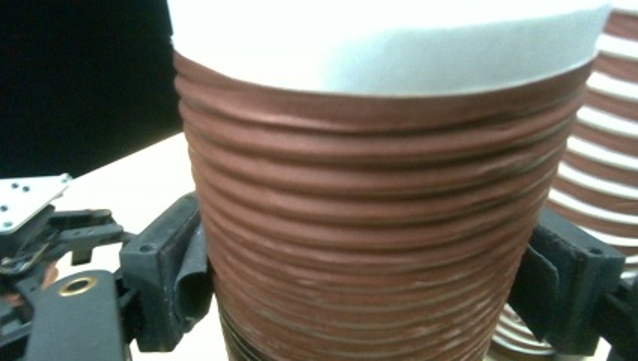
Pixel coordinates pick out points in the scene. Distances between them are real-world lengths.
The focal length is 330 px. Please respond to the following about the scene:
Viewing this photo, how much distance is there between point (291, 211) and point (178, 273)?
0.036 meters

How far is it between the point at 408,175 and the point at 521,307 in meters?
0.056

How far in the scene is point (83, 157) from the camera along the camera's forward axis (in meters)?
0.606

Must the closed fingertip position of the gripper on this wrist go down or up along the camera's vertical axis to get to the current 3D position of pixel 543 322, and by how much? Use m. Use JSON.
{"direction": "down", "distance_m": 0.025}

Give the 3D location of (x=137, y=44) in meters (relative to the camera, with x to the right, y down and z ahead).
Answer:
(-0.351, -0.265, 0.632)

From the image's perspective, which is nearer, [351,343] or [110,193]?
[351,343]

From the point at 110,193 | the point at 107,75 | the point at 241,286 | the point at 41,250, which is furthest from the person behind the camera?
the point at 107,75

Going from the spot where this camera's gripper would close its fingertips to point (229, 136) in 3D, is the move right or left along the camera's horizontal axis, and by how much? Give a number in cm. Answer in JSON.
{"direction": "left", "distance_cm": 2.2}

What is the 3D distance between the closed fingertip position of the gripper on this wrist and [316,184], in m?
0.066

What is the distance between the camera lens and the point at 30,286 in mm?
241

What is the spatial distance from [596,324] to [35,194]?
1.028 feet

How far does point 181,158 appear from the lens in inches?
20.51

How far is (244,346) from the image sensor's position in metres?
0.069

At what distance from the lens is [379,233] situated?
0.049 m

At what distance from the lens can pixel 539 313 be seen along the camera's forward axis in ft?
0.236

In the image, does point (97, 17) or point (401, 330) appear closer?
point (401, 330)

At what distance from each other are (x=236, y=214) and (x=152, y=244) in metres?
0.025

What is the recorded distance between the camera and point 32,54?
0.521 m

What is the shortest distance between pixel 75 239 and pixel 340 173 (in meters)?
0.325

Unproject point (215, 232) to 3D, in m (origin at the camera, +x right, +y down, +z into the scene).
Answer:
(-0.019, 0.010, 0.060)

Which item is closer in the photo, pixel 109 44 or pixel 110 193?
pixel 110 193

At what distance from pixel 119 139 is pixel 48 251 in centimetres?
44.4

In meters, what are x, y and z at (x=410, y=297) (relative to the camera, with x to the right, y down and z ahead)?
(0.015, 0.020, 0.055)

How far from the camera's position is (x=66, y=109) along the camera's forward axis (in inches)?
22.51

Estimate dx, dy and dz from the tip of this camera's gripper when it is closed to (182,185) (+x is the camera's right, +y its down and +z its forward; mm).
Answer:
(-202, 1, 354)

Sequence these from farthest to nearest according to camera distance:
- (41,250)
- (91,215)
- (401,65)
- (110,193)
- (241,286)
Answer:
(110,193) > (91,215) > (41,250) > (241,286) > (401,65)

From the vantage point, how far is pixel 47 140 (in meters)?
0.561
